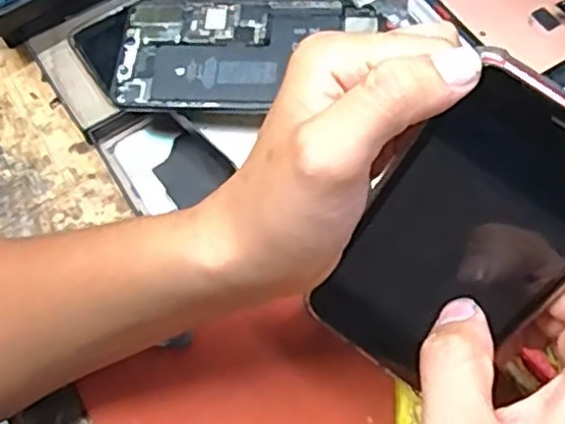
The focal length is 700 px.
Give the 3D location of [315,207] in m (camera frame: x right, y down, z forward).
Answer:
(0.011, -0.002, 0.235)

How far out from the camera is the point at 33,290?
29.7 cm

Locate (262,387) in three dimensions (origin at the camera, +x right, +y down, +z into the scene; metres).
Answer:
(-0.010, 0.085, 0.365)

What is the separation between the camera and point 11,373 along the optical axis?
30.8 cm

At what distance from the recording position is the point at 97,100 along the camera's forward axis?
0.42 metres

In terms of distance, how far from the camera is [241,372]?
0.37 meters

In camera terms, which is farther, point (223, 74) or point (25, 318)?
point (223, 74)

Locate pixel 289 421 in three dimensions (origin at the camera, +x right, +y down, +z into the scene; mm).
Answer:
(3, 99, 360)

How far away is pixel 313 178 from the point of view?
0.23 metres

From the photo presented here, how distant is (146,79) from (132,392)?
6.66 inches

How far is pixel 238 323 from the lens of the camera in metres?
0.37

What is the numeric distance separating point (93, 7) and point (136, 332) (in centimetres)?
25.3

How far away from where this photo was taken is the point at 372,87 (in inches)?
8.71

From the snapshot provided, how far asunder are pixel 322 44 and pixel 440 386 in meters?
0.13

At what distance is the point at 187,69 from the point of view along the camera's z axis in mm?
397

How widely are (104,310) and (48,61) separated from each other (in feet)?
0.72

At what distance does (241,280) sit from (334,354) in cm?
11.9

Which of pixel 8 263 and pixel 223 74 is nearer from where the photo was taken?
pixel 8 263

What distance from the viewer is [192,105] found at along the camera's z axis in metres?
0.39

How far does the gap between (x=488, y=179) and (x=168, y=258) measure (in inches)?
4.86
